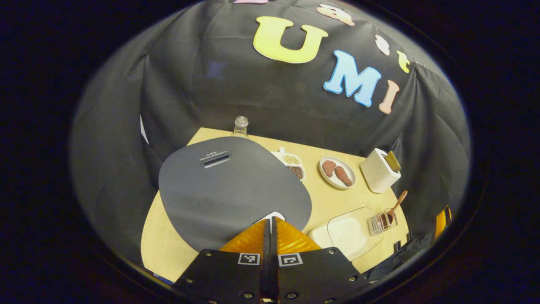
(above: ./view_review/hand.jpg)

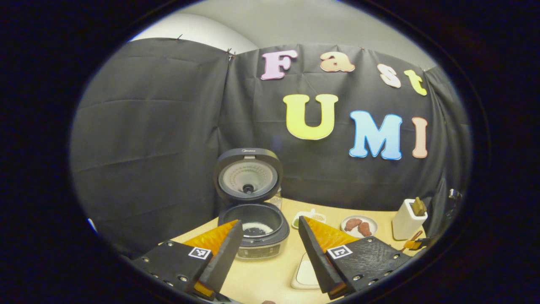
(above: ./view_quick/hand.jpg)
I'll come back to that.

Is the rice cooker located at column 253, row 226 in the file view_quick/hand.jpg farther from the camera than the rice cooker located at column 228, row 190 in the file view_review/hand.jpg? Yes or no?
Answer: yes
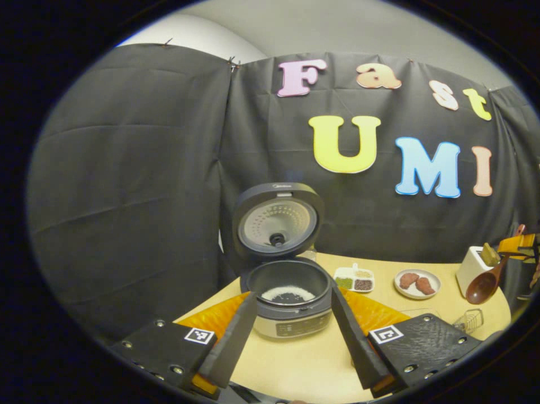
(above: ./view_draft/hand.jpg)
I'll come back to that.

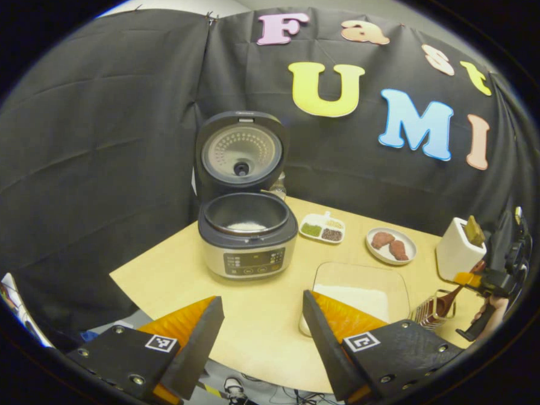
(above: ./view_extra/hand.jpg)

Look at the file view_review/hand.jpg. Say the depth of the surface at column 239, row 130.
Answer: about 410 millimetres
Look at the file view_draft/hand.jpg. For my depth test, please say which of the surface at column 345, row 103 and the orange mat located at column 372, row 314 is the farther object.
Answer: the surface at column 345, row 103
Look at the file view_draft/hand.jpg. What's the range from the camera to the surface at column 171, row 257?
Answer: about 784 millimetres
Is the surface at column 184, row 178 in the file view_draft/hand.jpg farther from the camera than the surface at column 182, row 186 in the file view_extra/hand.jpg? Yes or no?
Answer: no
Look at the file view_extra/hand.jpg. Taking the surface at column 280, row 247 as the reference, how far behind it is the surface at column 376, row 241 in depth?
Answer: about 211 millimetres
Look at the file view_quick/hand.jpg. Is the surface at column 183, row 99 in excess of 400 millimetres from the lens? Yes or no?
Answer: yes
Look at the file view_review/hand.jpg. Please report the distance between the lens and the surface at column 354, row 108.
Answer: about 646 millimetres
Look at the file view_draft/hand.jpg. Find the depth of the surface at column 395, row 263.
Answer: about 661 millimetres
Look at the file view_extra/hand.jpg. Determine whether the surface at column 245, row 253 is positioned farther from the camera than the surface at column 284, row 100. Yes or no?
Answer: no
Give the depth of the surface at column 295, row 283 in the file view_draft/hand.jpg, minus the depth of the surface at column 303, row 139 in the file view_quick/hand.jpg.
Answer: -328 millimetres
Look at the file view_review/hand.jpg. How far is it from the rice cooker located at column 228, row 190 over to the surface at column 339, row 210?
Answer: about 457 millimetres
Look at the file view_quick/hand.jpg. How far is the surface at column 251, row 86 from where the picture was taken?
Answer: about 938 millimetres
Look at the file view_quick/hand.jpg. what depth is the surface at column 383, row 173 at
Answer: about 619 millimetres
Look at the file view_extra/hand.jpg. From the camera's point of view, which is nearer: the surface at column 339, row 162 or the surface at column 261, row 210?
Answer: the surface at column 261, row 210
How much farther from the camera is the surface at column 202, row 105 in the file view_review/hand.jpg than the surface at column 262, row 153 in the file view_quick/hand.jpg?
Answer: 156 millimetres
